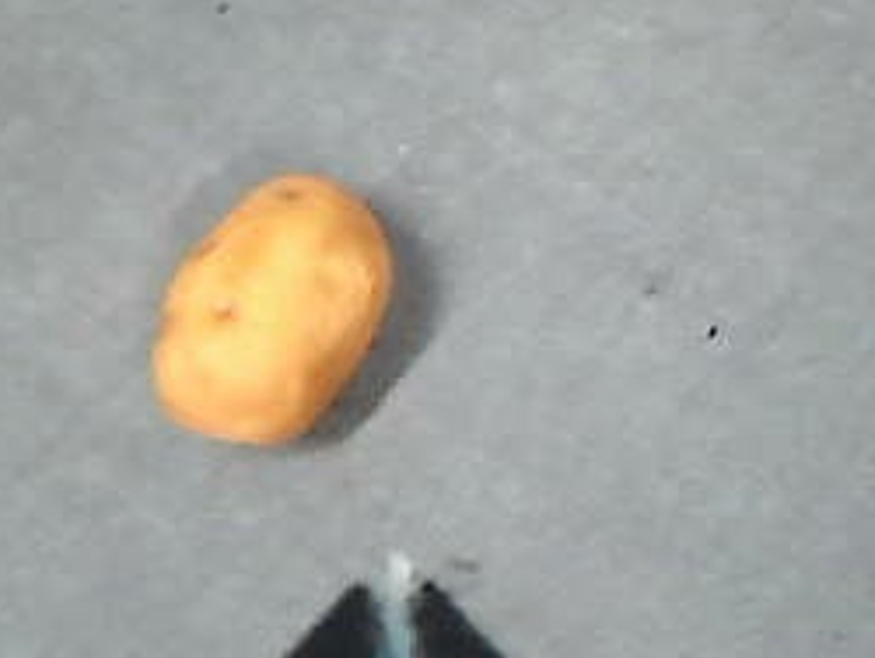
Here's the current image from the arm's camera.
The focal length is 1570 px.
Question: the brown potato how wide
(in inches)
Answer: 2.5 inches wide.

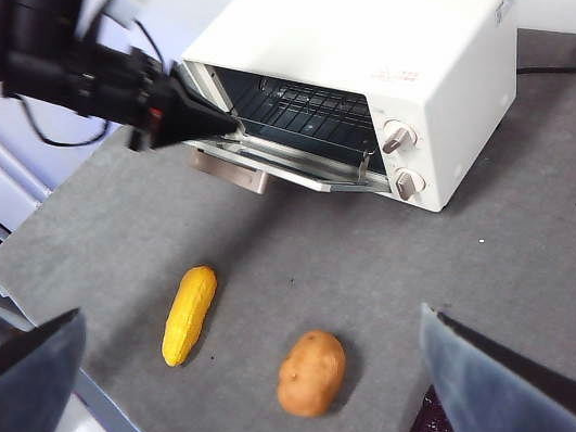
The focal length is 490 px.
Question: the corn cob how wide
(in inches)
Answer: 1.8 inches wide.

